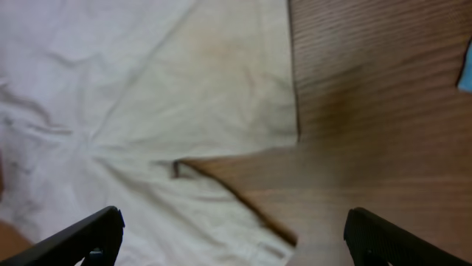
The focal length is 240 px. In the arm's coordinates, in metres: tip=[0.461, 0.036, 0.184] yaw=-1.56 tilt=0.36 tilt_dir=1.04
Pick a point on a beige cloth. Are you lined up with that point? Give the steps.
Beige cloth: pixel (146, 81)
Spot straight below the gripper: (286, 124)
Error right in the picture ~ -0.186 m
Error up in the picture ~ 0.044 m
Picture right, in the arm's axes = (cos(yaw), sin(yaw)) = (cos(-1.56), sin(-1.56)) = (0.011, -1.000)
Picture up, in the arm's axes = (-sin(yaw), cos(yaw)) = (1.000, 0.011)
Move = error right * picture right + error up * picture up = -0.186 * (0.011, -1.000) + 0.044 * (1.000, 0.011) = (0.042, 0.186) m
Goal = tip + move = (0.461, 0.036) + (0.042, 0.186) = (0.503, 0.222) m
Length of the move = sqrt(0.042**2 + 0.186**2) = 0.191 m
Lined up (within 0.02 m)? 0.191 >= 0.02, so no
